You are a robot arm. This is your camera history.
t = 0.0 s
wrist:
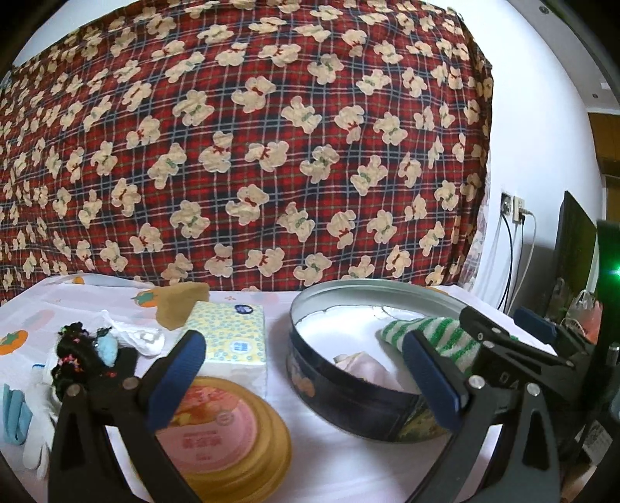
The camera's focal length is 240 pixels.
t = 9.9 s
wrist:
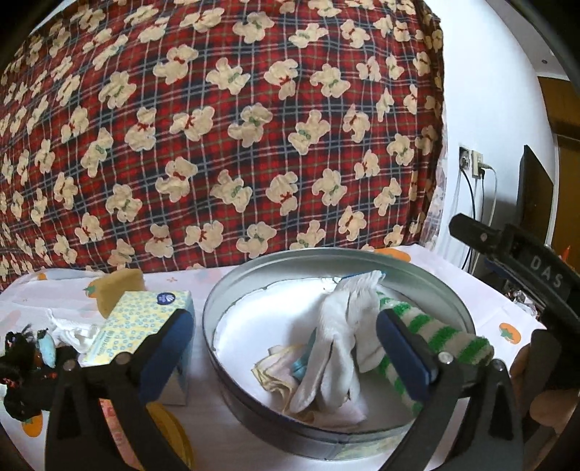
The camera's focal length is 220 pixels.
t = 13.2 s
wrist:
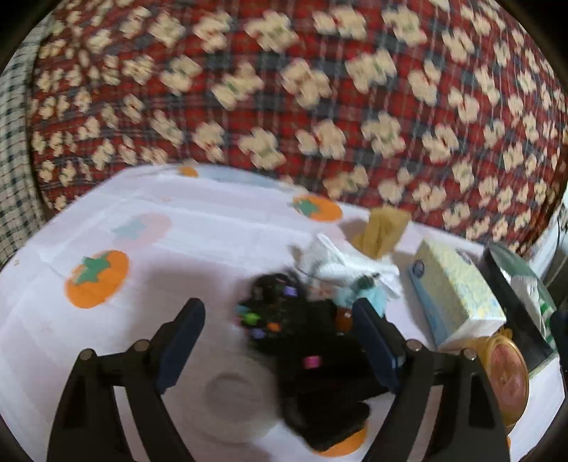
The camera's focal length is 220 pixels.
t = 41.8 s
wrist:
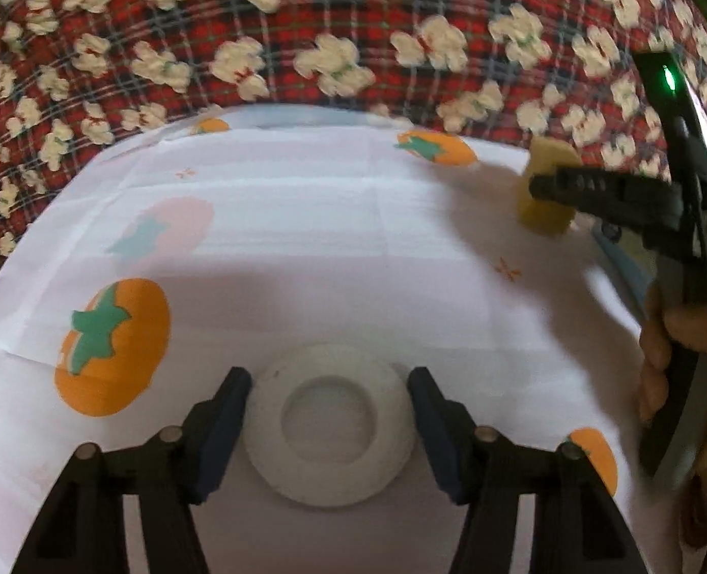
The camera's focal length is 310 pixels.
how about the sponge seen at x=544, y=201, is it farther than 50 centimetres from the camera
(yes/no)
no

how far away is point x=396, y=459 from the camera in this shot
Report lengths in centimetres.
approximately 10.0 centimetres

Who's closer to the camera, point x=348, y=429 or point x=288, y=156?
point x=348, y=429

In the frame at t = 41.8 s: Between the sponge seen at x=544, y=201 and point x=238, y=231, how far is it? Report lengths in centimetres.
approximately 21.8 centimetres

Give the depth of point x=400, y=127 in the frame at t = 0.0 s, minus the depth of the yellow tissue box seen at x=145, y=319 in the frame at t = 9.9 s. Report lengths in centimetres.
22.3 centimetres

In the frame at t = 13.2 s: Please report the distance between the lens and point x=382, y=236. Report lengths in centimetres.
approximately 24.8 centimetres

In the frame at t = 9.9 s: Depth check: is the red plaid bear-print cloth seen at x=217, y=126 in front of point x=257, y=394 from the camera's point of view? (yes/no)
no

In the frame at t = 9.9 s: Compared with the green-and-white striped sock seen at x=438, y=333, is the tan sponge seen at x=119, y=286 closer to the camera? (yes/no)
no

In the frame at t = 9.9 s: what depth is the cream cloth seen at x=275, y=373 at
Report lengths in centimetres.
approximately 16.8 centimetres

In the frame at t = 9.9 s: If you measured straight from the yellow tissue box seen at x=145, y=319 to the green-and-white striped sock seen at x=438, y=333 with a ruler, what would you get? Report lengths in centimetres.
approximately 25.4 centimetres

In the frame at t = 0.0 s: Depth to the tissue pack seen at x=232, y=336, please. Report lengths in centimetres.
approximately 22.0 centimetres

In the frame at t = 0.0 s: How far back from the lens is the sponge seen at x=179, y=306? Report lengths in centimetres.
approximately 31.1 centimetres

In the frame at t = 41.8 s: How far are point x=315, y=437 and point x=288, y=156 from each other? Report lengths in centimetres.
approximately 23.7 centimetres

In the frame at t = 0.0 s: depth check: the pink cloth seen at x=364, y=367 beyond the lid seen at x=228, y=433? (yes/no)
yes

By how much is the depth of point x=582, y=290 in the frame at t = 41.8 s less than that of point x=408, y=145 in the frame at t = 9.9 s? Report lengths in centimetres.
23.0 centimetres

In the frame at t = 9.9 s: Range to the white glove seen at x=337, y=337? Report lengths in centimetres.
approximately 15.7 centimetres

